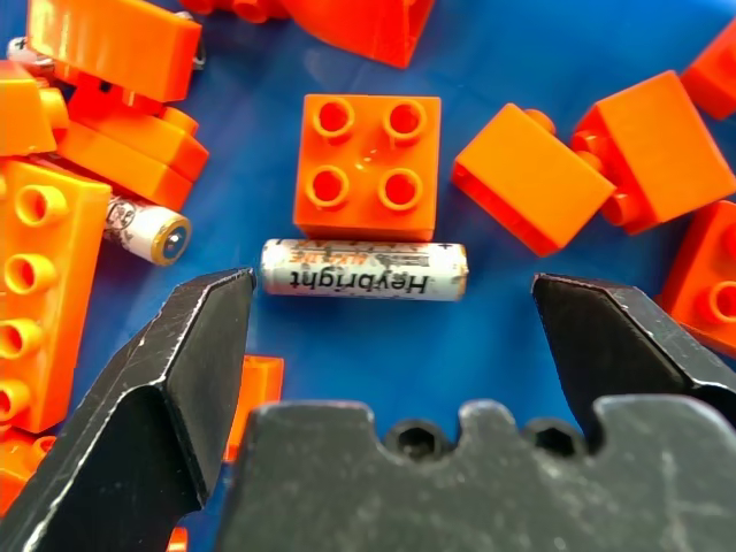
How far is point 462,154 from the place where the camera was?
0.098m

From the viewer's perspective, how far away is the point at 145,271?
0.393 feet

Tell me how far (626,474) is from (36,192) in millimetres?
116

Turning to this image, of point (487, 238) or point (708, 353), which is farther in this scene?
point (487, 238)

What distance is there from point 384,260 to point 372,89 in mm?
49

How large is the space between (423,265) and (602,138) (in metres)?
0.048

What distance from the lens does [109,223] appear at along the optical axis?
0.109 metres

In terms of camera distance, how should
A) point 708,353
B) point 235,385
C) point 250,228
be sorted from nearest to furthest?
point 708,353 → point 235,385 → point 250,228

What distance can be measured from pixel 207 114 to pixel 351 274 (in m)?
0.062

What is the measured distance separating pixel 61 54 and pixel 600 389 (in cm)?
13.1

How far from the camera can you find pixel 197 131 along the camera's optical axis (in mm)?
121

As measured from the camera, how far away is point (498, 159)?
3.83 inches

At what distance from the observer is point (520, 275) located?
11.2cm

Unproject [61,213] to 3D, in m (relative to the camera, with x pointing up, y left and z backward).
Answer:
(0.013, 0.065, -0.097)

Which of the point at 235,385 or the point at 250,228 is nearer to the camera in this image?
the point at 235,385

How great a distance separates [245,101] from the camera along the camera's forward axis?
0.121 meters

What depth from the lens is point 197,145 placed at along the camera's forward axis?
0.115 m

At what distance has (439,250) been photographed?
102mm

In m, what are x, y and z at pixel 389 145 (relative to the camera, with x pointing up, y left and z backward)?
(0.027, -0.006, -0.095)

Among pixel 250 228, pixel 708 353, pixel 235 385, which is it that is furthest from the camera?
pixel 250 228

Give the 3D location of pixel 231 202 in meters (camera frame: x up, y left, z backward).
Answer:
(0.019, 0.035, -0.120)

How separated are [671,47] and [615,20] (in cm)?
1.5
